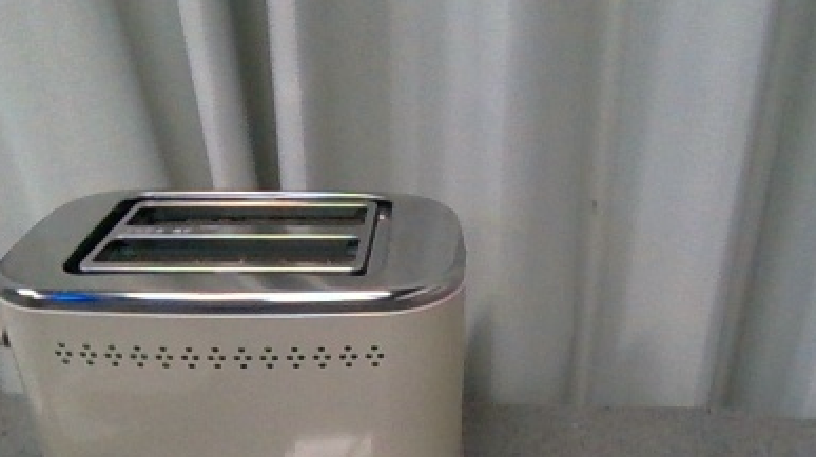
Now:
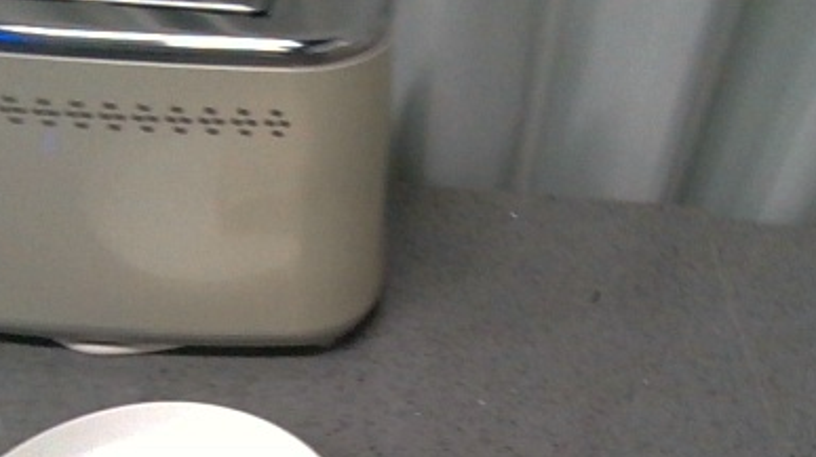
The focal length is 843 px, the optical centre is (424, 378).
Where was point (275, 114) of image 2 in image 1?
[372, 349]
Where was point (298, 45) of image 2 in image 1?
[389, 294]
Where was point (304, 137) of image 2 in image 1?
[395, 367]
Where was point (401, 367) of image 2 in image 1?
out of view
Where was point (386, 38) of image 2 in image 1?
[459, 285]
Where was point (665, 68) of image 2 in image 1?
[696, 291]
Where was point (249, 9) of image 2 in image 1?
[349, 269]
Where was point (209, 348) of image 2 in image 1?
out of view
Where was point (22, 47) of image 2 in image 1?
[172, 309]
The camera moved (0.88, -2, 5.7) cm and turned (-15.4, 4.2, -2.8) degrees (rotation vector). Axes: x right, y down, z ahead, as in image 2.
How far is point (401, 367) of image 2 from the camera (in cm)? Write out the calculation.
Match in image 1: out of view, so can't triangulate
Estimated depth ~ 46.4 cm
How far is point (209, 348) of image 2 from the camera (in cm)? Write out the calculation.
Match in image 1: out of view, so can't triangulate
Estimated depth ~ 46.5 cm
